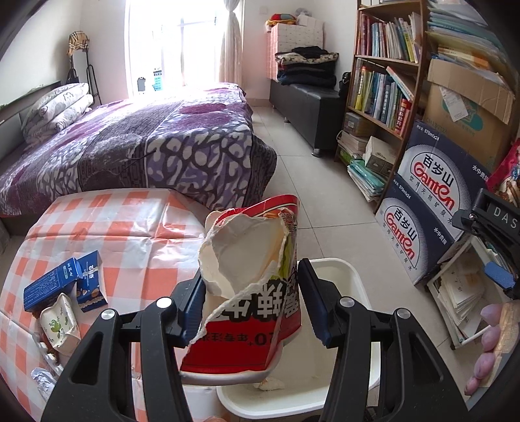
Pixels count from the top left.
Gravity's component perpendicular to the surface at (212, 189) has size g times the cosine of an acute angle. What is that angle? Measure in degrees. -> 83 degrees
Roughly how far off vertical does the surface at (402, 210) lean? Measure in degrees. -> 3 degrees
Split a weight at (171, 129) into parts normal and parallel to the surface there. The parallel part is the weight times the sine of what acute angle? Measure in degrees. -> 4 degrees
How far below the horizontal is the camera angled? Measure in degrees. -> 40 degrees
